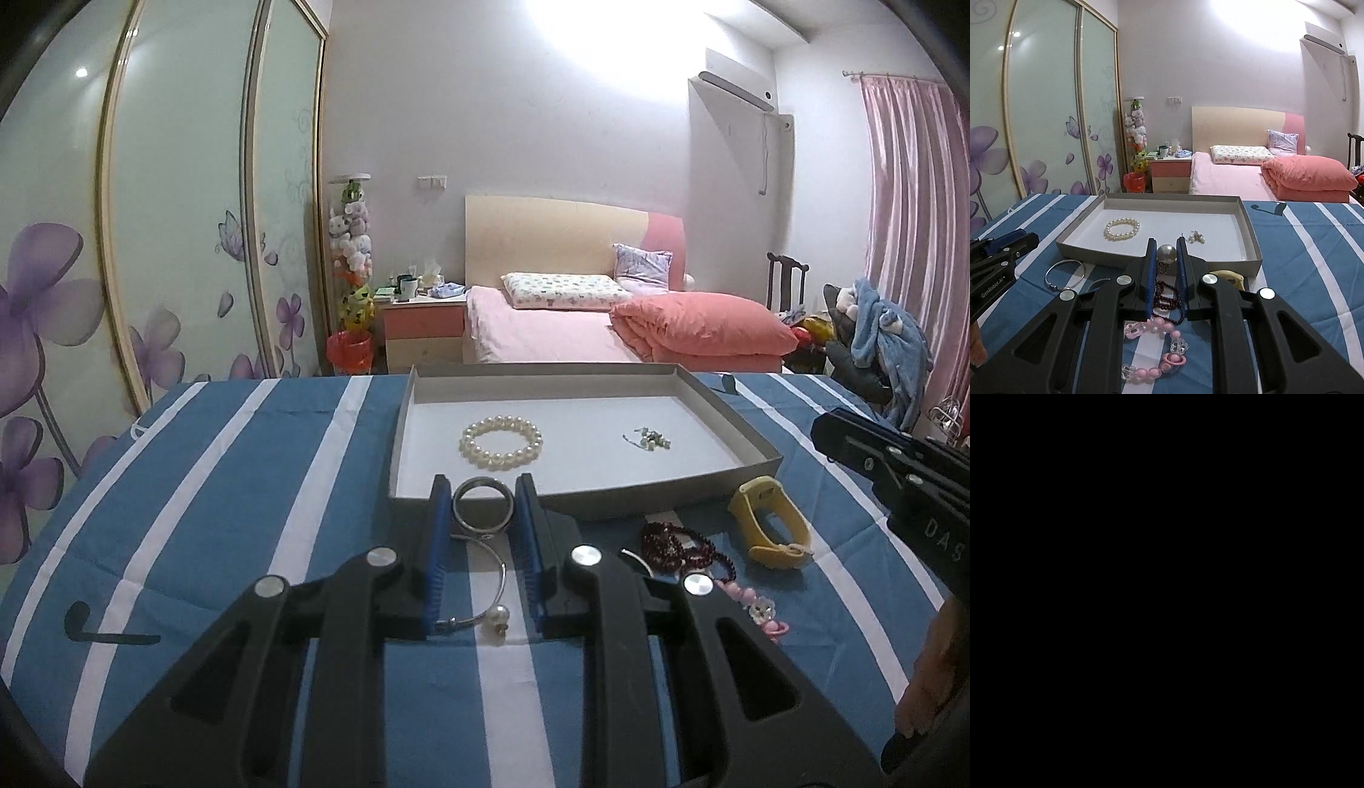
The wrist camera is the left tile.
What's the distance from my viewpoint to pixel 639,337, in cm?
142.6 centimeters.
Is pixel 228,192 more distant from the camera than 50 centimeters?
Yes.
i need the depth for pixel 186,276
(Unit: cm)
82.6 centimeters.
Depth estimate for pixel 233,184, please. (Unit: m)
0.996 meters.
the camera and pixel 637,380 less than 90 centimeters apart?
Yes.
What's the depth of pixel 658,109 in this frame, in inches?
69.1 inches.
